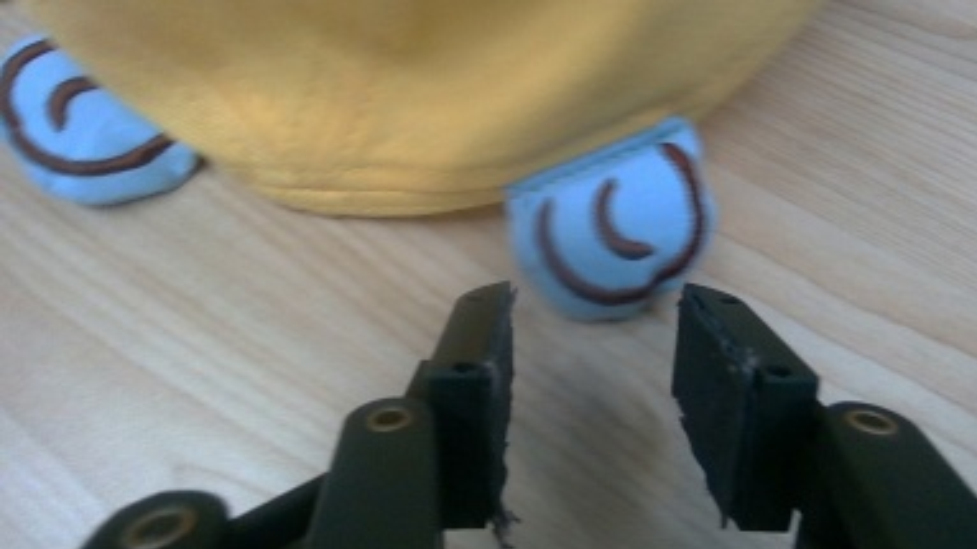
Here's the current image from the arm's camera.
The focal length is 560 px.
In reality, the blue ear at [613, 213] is 4.0 cm wide.
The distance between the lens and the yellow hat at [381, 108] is 11.2 cm.
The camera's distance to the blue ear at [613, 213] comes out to 11.2 cm.
